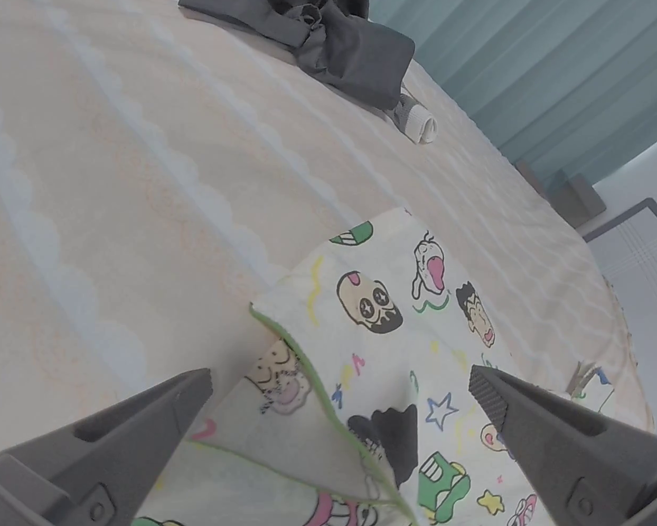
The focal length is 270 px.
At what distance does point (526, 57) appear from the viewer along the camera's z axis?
31.65 inches

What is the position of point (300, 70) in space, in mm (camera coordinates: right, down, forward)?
(-34, -219, 268)

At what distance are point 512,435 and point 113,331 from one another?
139 millimetres

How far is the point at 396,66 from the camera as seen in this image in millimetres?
275

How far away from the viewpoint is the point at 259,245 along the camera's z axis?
0.14 m

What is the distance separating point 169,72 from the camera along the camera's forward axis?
0.15m

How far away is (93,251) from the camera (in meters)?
0.09

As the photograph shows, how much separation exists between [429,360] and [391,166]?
0.643 feet

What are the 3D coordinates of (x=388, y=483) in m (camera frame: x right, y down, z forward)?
(0.028, 0.110, 0.113)

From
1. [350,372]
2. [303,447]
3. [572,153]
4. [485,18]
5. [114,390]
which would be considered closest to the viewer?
[114,390]

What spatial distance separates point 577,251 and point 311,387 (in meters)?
0.73

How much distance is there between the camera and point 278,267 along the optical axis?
0.14m

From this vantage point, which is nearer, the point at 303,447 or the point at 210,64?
the point at 303,447

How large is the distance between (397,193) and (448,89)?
1.18 meters

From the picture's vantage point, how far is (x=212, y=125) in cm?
15.8

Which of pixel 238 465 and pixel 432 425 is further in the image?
pixel 432 425

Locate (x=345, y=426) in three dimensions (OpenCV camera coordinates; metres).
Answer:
(0.007, 0.075, 0.115)

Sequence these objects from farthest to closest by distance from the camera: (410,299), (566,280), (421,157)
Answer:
(566,280), (421,157), (410,299)

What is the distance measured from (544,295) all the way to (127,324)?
0.50m

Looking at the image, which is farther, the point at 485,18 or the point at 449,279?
the point at 485,18

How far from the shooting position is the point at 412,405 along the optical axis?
0.14 metres

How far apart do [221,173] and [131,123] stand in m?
0.06

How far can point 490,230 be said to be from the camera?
365mm
